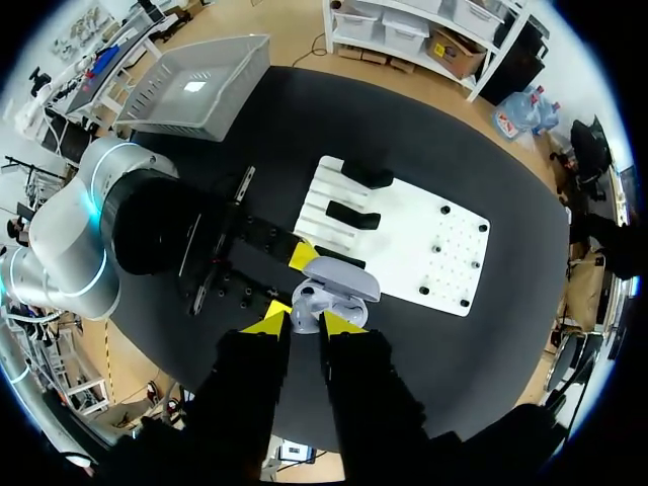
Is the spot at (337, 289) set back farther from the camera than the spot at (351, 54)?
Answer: no
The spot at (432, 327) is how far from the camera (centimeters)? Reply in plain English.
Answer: Estimated at 26.1 cm.
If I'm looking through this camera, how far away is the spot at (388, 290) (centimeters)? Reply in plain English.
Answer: It's about 26.9 cm away.
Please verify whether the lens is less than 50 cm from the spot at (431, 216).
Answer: yes
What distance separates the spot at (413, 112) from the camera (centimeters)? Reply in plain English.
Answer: Estimated at 30.2 cm.
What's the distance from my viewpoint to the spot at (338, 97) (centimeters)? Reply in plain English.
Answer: Roughly 31.8 cm.
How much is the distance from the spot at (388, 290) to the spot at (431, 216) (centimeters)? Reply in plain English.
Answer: Around 12.3 cm, point to point.
